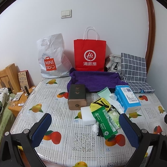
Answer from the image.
If I'm looking through this camera, how far away is the white Miniso bag at column 51, row 57? [cm] Close to 45.4 centimeters.
How wide is the dark tin box at column 77, row 97, so I know how far to open the claw? [cm] roughly 7.9 centimeters
Give me the depth of the purple towel at column 94, row 80. [cm] I'd estimate 56.4 centimeters.
please estimate depth for the red paper bag at column 90, row 55
[cm] About 53.7 centimeters from the camera.
